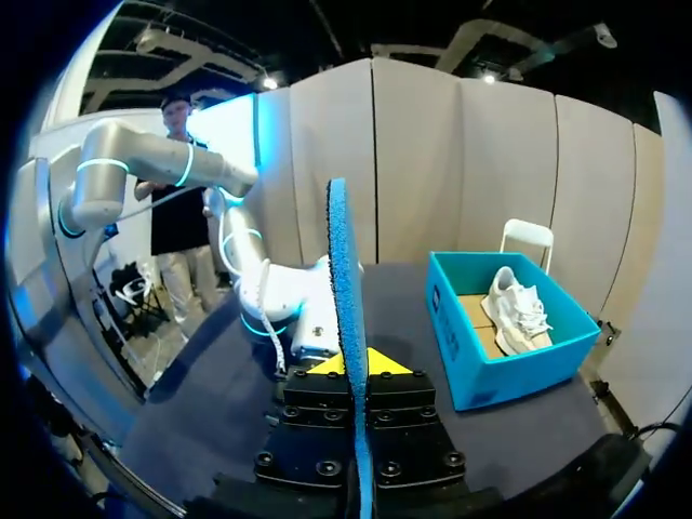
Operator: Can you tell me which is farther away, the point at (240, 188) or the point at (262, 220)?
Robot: the point at (262, 220)
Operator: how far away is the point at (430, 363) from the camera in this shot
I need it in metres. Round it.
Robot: 0.4 m
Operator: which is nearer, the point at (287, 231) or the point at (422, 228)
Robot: the point at (422, 228)
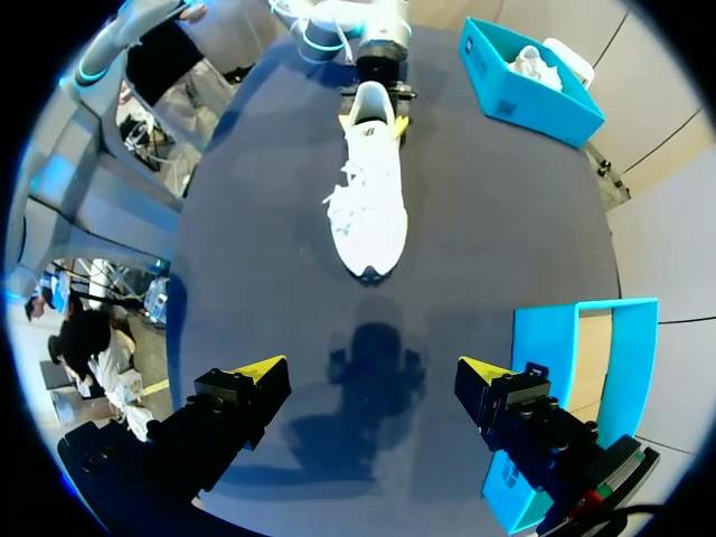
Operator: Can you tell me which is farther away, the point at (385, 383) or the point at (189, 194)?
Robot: the point at (189, 194)
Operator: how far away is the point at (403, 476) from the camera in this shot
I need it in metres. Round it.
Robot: 0.3 m
